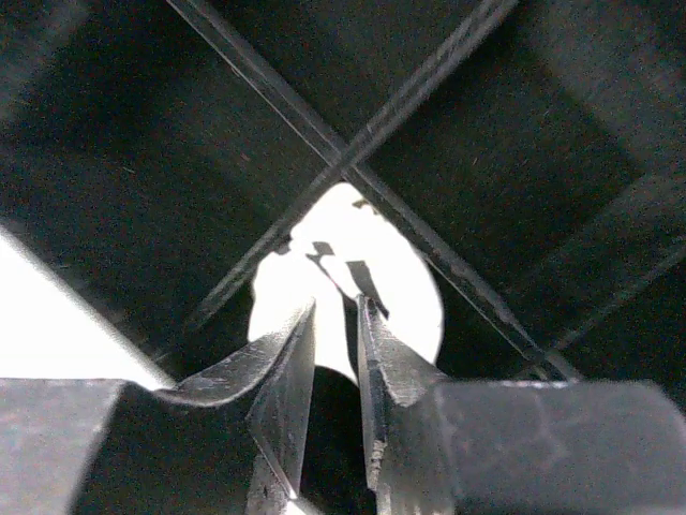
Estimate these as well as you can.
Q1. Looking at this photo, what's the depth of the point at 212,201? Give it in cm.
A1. approx. 18.2 cm

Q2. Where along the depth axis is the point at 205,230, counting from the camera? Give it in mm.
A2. approx. 181 mm

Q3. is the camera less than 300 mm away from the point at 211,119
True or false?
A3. true

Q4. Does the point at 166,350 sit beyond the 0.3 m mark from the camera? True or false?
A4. false

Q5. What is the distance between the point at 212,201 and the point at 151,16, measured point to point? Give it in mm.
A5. approx. 71 mm

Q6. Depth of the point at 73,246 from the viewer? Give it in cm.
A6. approx. 12.7 cm

